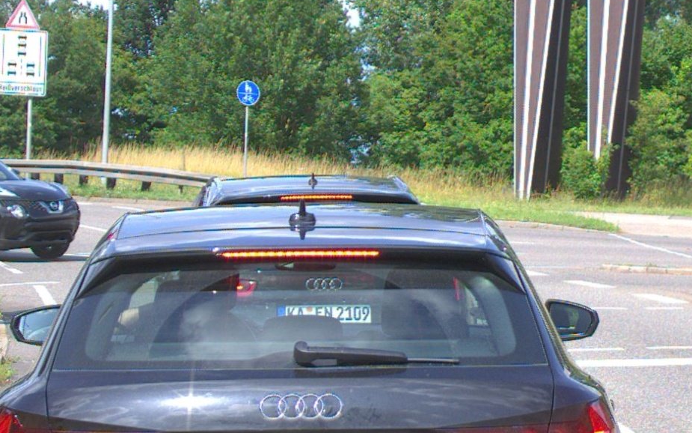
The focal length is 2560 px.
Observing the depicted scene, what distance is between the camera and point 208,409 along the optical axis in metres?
6.00

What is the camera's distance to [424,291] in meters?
6.68

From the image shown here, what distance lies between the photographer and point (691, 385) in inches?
686

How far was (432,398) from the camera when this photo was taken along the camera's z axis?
608cm

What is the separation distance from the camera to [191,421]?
20.4 feet
